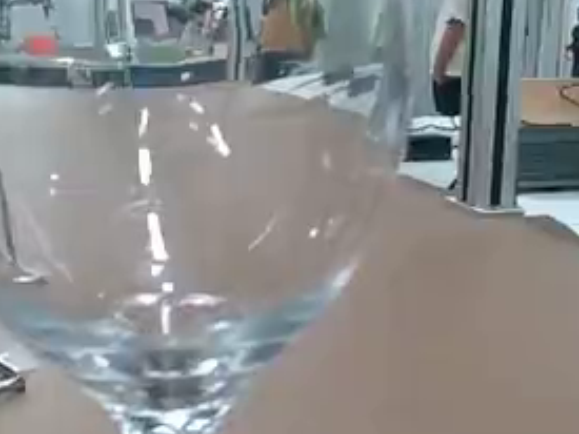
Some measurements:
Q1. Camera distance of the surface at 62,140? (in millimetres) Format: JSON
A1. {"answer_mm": 104}

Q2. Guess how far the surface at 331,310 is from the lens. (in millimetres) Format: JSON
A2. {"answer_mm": 475}

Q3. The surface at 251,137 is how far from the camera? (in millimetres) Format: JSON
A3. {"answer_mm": 108}

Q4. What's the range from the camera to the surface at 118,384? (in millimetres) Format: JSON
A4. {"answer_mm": 113}

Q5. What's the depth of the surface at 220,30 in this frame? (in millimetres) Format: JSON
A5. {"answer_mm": 105}

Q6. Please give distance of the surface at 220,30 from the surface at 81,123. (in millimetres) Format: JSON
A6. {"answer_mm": 21}

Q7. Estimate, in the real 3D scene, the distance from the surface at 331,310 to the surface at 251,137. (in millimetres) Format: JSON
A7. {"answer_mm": 374}

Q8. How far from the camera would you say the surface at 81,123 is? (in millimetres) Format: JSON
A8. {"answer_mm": 104}

